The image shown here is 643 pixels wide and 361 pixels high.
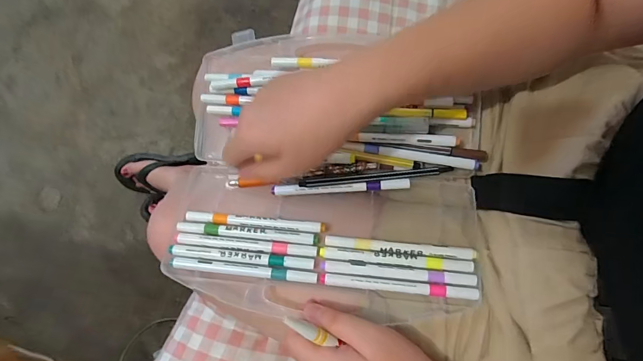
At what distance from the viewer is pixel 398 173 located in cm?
35.0

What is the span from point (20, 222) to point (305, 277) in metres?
0.81

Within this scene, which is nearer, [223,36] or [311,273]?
[311,273]

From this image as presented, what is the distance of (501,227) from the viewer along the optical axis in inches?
11.71

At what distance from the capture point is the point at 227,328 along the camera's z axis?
0.40 metres

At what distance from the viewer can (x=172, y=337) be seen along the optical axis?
1.362 ft

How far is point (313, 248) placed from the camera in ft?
1.10

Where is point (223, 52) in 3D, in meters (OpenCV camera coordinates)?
(-0.102, -0.133, 0.383)

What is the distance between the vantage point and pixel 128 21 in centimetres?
88.4

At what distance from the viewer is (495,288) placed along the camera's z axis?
0.30 meters

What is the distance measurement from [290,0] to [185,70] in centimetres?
32.3

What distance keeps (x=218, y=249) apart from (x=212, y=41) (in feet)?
2.30

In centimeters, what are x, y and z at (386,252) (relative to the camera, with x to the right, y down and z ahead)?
(5.8, 6.4, 32.9)

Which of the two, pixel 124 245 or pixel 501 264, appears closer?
pixel 501 264

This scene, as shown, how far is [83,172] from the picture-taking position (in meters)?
0.86

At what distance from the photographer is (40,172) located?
0.84 m

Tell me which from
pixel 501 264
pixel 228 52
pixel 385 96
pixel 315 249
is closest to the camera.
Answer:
pixel 385 96

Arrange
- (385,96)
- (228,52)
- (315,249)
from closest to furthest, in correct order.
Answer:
1. (385,96)
2. (315,249)
3. (228,52)

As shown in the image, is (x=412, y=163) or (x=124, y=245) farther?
(x=124, y=245)

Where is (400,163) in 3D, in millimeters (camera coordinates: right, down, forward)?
(75, -16, 353)

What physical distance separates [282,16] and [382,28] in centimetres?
51.8

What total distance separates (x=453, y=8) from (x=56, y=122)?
93.4 cm

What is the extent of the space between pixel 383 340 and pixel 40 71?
38.49 inches
